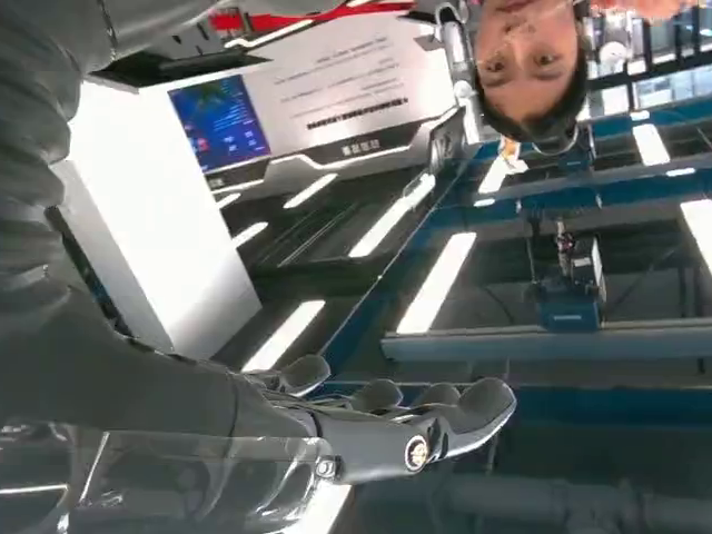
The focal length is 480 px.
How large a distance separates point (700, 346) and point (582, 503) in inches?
32.77

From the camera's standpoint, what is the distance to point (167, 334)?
334.2 cm

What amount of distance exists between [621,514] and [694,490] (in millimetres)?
279

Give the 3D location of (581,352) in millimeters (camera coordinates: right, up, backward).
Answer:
(1061, -400, -2188)

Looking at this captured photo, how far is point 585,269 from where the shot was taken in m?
1.921

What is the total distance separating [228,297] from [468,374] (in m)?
2.061

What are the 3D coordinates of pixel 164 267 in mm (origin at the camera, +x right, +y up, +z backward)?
(-1297, -4, -3356)

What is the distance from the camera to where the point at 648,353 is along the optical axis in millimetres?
2040

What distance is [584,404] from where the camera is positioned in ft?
6.405

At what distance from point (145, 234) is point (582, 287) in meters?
2.681

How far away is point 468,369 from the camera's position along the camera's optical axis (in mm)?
2501

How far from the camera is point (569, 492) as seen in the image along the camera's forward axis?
1.850 m

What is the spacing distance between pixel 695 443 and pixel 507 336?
877 mm

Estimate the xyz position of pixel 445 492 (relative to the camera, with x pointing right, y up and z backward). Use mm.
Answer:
(397, -995, -2086)

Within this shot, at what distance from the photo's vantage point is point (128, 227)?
315.8cm

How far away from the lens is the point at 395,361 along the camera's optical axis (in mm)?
2706

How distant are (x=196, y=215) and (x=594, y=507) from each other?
3.045 meters

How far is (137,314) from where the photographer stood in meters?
3.400
